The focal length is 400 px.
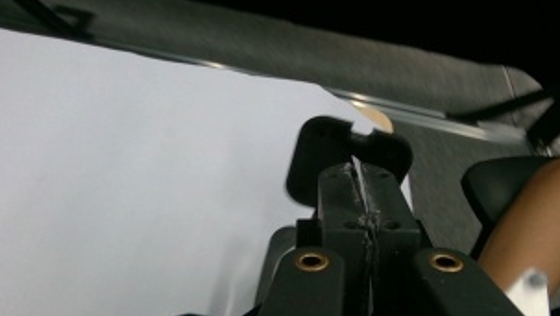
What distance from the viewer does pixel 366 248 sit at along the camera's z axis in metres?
0.081

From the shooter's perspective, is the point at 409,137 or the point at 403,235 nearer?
the point at 403,235

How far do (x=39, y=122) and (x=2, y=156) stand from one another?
1.79 inches

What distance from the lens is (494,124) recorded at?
4.889 ft

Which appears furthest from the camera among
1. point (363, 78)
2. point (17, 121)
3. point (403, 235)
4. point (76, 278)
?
point (363, 78)

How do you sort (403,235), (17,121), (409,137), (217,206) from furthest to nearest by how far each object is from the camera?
(409,137) > (17,121) > (217,206) > (403,235)

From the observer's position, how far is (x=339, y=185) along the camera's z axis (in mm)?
111

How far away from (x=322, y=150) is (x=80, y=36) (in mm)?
1463

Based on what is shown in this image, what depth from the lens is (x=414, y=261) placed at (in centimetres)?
7.0

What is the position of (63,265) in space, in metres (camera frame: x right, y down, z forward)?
(-0.169, 0.085, 0.329)

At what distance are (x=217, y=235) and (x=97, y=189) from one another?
0.379 ft

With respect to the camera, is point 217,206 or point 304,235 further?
point 217,206

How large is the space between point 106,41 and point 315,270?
1.577 meters

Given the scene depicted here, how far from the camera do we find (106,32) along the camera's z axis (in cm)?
150.7

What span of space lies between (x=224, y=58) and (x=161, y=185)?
120.1 centimetres

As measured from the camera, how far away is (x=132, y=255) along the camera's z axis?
340mm

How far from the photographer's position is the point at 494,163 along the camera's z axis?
0.455 m

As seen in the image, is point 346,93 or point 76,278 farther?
point 346,93

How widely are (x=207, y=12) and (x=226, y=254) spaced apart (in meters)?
1.494

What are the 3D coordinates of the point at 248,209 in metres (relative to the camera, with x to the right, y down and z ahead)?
(-0.029, 0.049, 0.380)

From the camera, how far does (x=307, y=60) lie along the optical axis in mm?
1567

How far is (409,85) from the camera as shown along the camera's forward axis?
1570 millimetres

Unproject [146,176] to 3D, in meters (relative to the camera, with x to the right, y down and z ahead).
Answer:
(-0.123, 0.018, 0.388)
